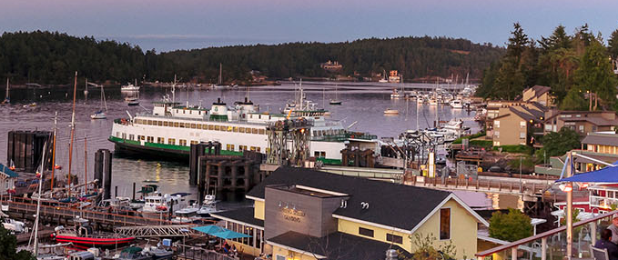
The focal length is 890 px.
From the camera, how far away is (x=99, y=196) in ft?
191

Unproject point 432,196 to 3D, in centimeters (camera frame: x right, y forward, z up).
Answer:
(415, 3164, -233)

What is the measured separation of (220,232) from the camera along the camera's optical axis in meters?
45.5

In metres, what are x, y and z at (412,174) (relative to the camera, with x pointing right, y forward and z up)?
(7.59, 69.06, -3.38)

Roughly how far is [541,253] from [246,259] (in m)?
32.8

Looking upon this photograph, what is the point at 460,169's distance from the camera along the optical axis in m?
74.4

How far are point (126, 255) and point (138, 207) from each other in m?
11.2

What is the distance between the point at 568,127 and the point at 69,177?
4234 centimetres

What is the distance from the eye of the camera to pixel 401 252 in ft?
92.3

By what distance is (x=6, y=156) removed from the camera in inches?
2982

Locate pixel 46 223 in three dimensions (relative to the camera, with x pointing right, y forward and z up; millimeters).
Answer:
(-16328, 53603, -5805)

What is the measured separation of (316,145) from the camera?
80.4 metres

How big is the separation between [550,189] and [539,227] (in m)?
15.1

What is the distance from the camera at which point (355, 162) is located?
264ft

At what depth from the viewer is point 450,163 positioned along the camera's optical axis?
7811cm

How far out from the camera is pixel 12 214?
54.2 metres
